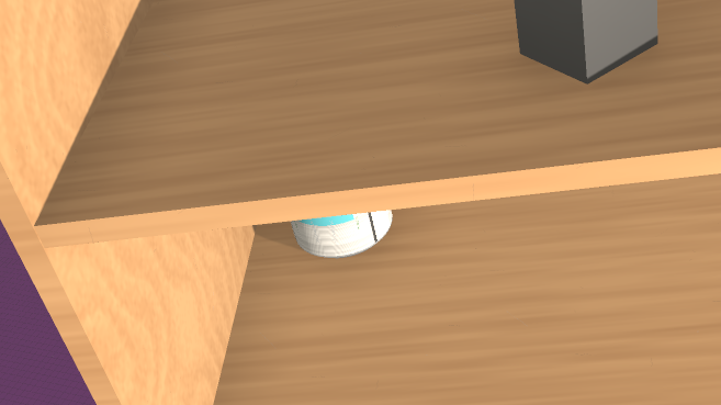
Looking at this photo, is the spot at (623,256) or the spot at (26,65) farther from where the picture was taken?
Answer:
The spot at (623,256) is the farther one.
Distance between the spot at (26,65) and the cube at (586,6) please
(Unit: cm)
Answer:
It's about 17.4 cm.
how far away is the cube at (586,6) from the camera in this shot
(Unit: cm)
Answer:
About 29.0 cm.
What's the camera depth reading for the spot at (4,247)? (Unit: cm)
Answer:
I'd say 249.8 cm.
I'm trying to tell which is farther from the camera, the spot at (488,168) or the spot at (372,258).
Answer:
The spot at (372,258) is farther.
